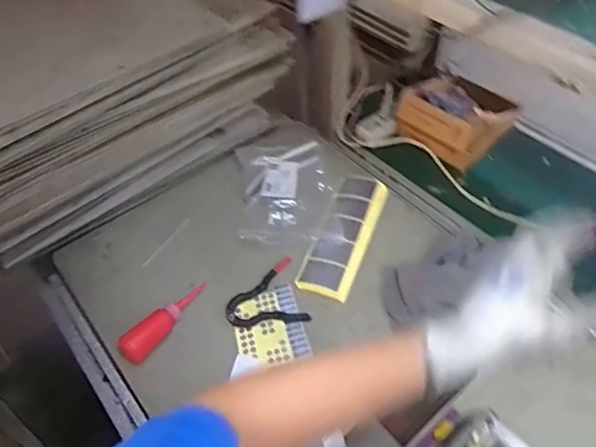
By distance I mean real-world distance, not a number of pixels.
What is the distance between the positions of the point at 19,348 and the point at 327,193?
119.1 centimetres

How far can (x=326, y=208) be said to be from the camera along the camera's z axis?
943mm

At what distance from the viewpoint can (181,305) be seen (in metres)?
0.836

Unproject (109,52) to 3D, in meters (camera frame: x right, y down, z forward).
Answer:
(-0.405, -0.367, 1.073)

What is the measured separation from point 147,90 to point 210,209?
25.4 cm

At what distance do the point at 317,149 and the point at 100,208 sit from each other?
44.0cm

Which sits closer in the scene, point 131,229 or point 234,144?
point 131,229

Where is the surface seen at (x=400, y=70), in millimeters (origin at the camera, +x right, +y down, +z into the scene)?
(255, -383, 1251)

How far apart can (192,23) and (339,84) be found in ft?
1.256

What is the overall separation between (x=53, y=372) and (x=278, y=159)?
1116 mm

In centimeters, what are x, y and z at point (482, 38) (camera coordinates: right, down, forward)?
(25.0, -25.0, 67.6)

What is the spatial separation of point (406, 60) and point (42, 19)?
0.828 meters

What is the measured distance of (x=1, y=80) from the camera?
1.087 meters

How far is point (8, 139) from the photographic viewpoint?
0.699 metres

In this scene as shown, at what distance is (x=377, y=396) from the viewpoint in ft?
1.268

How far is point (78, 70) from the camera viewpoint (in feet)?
3.573

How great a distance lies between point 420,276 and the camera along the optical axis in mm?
835

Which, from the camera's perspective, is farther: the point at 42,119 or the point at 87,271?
the point at 87,271

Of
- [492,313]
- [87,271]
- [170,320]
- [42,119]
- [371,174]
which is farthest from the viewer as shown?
[371,174]

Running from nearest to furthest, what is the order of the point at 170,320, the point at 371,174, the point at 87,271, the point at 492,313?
the point at 492,313, the point at 170,320, the point at 87,271, the point at 371,174

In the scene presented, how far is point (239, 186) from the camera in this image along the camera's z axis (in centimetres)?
97.5

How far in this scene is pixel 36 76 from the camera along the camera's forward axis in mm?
1070

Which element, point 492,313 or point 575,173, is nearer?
point 492,313
